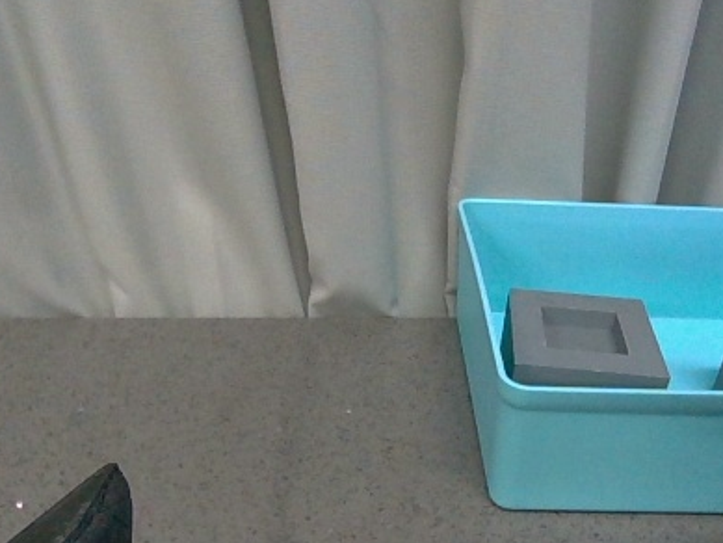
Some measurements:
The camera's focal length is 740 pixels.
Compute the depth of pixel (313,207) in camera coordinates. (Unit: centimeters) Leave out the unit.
55.7

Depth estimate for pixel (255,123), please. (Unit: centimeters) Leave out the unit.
54.3

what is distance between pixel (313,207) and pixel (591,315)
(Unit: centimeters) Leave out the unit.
21.4

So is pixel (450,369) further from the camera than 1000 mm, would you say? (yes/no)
no

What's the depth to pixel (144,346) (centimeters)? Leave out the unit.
58.2

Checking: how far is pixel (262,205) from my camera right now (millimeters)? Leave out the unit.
573

